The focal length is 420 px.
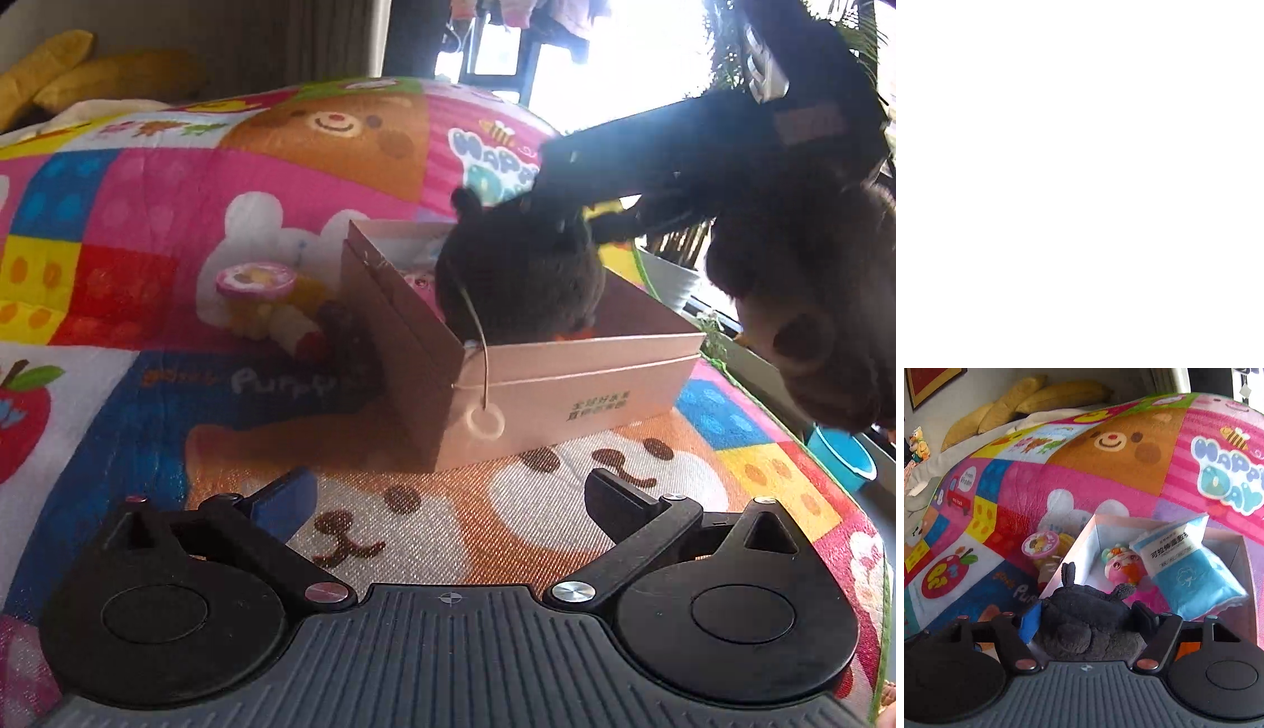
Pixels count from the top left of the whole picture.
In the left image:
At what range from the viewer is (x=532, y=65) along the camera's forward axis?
6.805 feet

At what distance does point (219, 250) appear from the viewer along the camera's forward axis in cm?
27.9

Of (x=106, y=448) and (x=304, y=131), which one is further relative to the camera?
(x=304, y=131)

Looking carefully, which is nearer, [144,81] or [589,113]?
[144,81]

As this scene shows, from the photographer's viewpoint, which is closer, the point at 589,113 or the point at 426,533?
the point at 426,533

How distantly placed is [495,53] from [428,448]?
119.33 inches

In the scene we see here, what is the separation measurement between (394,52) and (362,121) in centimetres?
62.2

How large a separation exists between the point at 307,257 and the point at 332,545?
239 mm

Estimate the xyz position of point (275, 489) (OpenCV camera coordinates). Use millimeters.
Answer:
(-50, 35, 110)

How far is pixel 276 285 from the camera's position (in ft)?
0.791

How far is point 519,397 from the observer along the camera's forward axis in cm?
18.8

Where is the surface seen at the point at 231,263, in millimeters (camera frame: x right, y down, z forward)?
(-168, -80, 284)

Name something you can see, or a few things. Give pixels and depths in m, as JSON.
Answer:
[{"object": "patchwork cartoon play mat", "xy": [168, 225], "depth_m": 0.257}, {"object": "pale pink cardboard box", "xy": [560, 386], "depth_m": 0.198}]

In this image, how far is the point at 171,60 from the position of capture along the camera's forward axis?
1.801 feet

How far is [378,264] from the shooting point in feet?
0.777

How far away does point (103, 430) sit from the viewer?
6.31 inches

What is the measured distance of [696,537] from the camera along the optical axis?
7.7 centimetres

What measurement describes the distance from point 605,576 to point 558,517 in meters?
0.124
